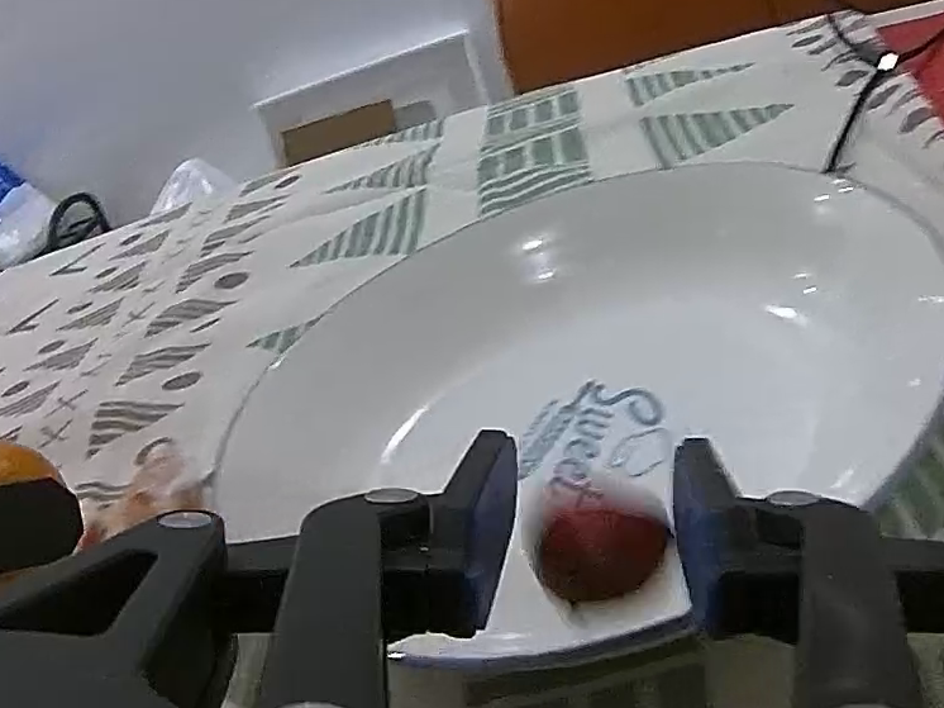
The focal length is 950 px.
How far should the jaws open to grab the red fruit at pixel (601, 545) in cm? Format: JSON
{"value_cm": 1.7}

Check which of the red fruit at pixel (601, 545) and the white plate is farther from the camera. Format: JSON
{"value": "white plate"}

